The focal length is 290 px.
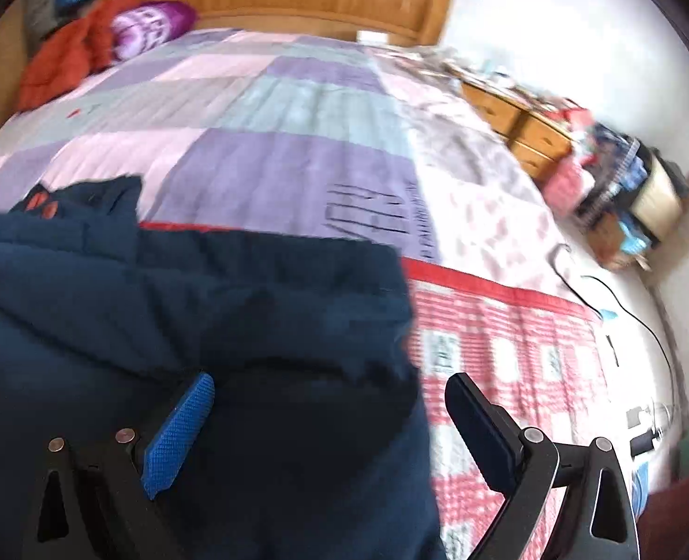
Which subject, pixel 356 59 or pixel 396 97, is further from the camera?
pixel 356 59

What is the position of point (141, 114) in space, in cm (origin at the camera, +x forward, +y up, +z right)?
(36.9, 31.6, -37.1)

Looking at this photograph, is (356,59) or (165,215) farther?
(356,59)

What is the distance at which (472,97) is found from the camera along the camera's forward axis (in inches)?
43.72

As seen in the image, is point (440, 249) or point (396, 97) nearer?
point (440, 249)

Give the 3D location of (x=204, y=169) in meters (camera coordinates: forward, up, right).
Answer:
(0.291, 0.131, -0.162)

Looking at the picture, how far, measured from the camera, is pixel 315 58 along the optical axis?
2.412ft

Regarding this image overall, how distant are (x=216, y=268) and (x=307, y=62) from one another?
0.82m

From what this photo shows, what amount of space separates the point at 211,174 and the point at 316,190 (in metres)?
0.12

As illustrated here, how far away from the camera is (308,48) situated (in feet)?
2.72

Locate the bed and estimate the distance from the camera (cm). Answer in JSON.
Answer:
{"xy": [294, 154], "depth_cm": 34.1}

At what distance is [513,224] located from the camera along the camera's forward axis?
38.3 centimetres

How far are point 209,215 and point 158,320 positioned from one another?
13.9 centimetres

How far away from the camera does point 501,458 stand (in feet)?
0.21

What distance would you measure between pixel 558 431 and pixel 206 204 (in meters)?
0.42

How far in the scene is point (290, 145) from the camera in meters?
0.35

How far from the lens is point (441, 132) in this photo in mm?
524

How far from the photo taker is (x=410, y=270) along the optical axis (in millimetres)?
264
